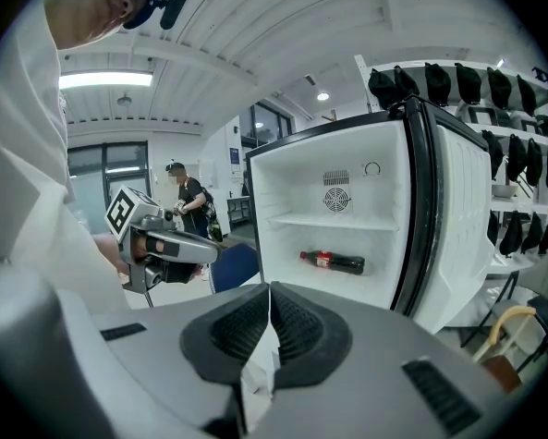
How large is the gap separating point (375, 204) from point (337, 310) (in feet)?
1.41

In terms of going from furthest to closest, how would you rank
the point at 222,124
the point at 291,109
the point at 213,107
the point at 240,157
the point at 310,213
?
the point at 291,109 → the point at 240,157 → the point at 222,124 → the point at 213,107 → the point at 310,213

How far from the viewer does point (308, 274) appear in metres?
0.47

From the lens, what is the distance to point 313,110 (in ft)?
14.40

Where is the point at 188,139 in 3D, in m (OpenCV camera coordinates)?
(-2.000, -1.874, 2.651)

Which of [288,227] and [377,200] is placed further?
[288,227]

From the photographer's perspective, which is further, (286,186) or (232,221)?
(232,221)

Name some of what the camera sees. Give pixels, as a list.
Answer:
- person (186, 199)

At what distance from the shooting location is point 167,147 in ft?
7.74

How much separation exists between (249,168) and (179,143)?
333.3 centimetres

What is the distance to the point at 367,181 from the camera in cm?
38.0

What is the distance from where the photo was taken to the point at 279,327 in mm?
94

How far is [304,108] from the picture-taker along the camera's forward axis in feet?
14.22

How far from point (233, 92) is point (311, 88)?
120.15 inches

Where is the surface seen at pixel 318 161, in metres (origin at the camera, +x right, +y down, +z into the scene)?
(0.146, -0.190, 0.427)

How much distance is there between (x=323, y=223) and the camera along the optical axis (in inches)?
12.97

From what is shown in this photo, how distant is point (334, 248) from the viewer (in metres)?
0.50

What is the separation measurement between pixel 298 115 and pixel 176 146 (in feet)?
15.34
